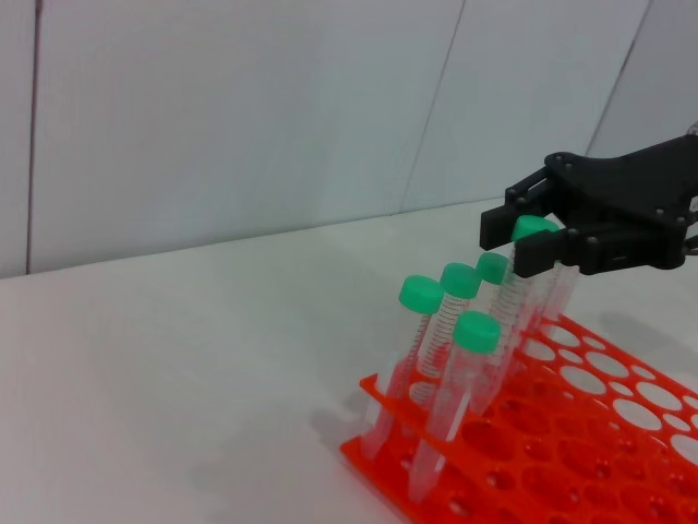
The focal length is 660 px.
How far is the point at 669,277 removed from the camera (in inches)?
30.47

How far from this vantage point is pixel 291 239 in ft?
2.01

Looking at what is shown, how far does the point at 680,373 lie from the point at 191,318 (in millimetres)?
412

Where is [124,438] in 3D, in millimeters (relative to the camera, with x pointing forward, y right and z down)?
(354, -114, 92)

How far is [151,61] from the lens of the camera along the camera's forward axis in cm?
47.1

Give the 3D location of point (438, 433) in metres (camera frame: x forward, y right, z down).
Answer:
(0.337, 0.049, 0.086)

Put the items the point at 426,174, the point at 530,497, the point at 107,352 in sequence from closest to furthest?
1. the point at 530,497
2. the point at 107,352
3. the point at 426,174

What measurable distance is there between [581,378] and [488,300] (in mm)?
113

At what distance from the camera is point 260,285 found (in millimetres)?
528

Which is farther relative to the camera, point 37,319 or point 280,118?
point 280,118

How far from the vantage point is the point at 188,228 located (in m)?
0.56

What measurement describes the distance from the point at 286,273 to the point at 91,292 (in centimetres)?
15.7

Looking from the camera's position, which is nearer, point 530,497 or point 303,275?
point 530,497

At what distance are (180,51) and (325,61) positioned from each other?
13.9 cm

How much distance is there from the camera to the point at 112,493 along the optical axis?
0.32 m

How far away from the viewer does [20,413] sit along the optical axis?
0.35 m

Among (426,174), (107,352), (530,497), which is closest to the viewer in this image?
(530,497)

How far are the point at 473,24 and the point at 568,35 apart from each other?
7.31 inches

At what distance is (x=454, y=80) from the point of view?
2.295ft

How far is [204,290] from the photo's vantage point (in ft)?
1.64

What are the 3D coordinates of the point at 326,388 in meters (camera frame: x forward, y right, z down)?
(0.434, -0.010, 0.081)

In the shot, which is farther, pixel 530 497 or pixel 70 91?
pixel 70 91

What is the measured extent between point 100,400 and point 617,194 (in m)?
0.29
